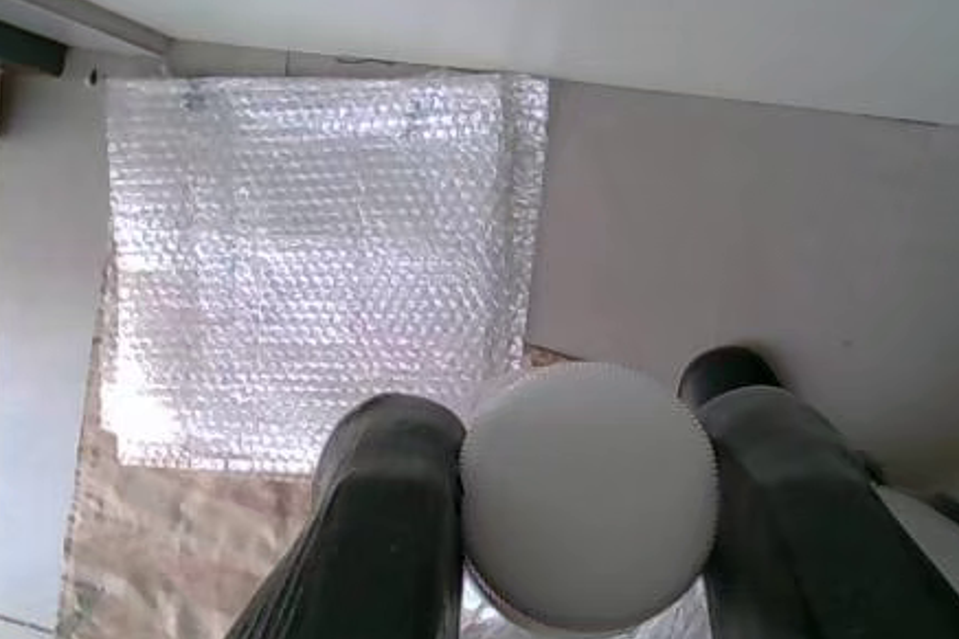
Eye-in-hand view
Need to know the nearer one: the bubble-wrap sheet or the white ribbed cap.
white ribbed cap
Looking at the picture, what's the actual width of the white ribbed cap? Measure in centimeters. Number only.
2.5
Any idea how far the white ribbed cap at (589, 475) is from the bubble-wrap sheet at (325, 238)? Measure in centimeters. Number only.
58.3
